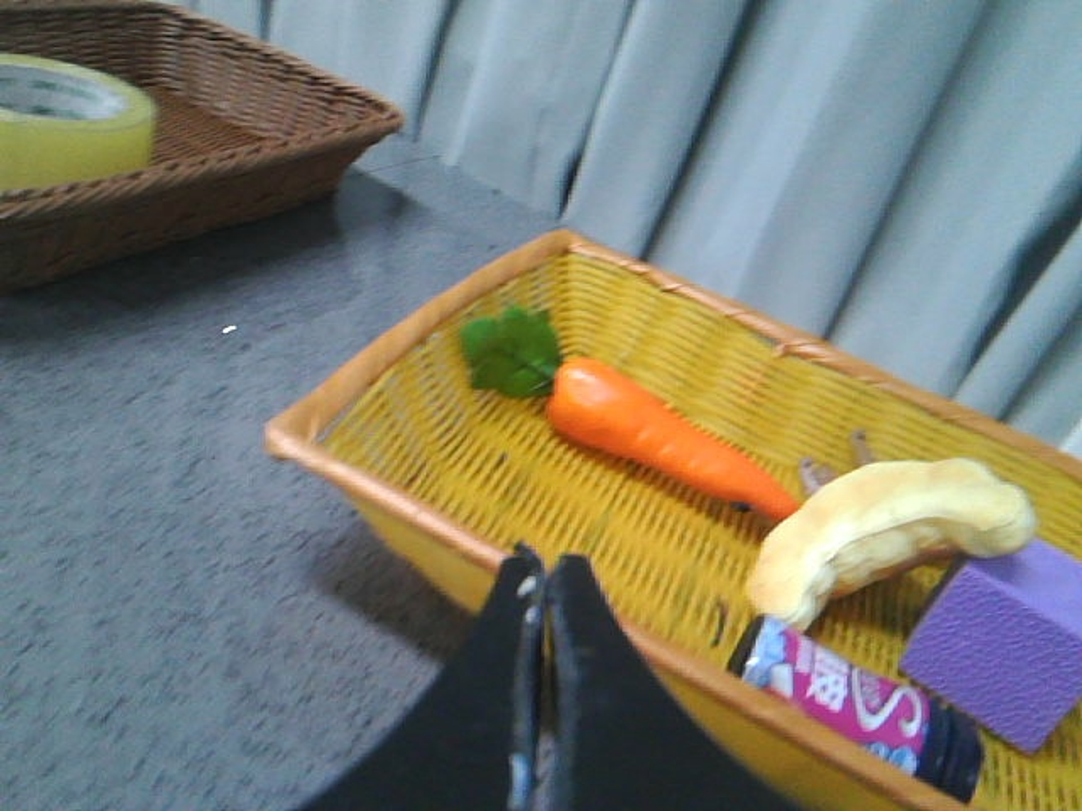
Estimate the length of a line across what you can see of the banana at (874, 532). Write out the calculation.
Physical size ~ 11.0 cm
Edge pixels: (750, 578), (1007, 483)
Size in the image = sqrt((1007 - 750)**2 + (578 - 483)**2) = 274 px
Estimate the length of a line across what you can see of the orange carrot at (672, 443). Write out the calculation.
Physical size ~ 13.2 cm
Edge pixels: (555, 385), (797, 506)
Size in the image = sqrt((797 - 555)**2 + (506 - 385)**2) = 271 px
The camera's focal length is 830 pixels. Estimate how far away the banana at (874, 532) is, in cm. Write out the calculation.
Distance = focal length * physical size / size in the image = 830 * 11.0 / 274 = 33.3 cm
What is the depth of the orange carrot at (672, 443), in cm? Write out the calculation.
Distance = focal length * physical size / size in the image = 830 * 13.2 / 271 = 40.4 cm
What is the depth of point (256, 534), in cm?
32.3
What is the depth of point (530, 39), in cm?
64.1
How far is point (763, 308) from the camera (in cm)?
66.5
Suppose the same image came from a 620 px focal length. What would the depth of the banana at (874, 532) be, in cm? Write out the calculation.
Distance = focal length * physical size / size in the image = 620 * 11.0 / 274 = 24.9 cm
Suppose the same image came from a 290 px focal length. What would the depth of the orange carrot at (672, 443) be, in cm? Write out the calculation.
Distance = focal length * physical size / size in the image = 290 * 13.2 / 271 = 14.1 cm
